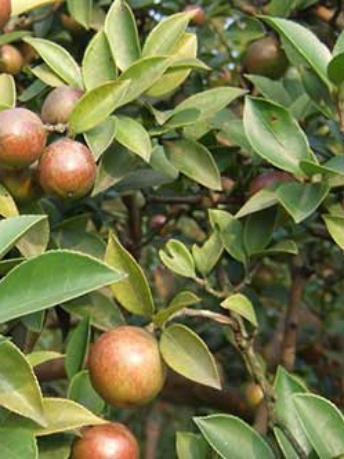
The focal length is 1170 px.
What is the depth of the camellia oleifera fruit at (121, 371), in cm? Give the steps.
Endpoints: (126, 325), (126, 407)
True span ≈ 3.7 cm
Span in the image = 407 - 325 = 82 px
Depth = focal length × true span / span in the image = 1170 × 3.7 / 82 = 52.8 cm
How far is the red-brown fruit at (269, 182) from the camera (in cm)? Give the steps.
Endpoints: (249, 191), (292, 175)
True span ≈ 2.5 cm
Span in the image = √((292 - 249)² + (191 - 175)²) = 46 px
Depth = focal length × true span / span in the image = 1170 × 2.5 / 46 = 63.6 cm
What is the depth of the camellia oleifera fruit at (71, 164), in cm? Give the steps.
Endpoints: (66, 137), (66, 199)
True span ≈ 2.9 cm
Span in the image = 199 - 137 = 62 px
Depth = focal length × true span / span in the image = 1170 × 2.9 / 62 = 54.7 cm
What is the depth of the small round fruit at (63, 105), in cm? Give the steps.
Endpoints: (69, 86), (48, 124)
True span ≈ 2.2 cm
Span in the image = √((69 - 48)² + (124 - 86)²) = 43 px
Depth = focal length × true span / span in the image = 1170 × 2.2 / 43 = 59.9 cm
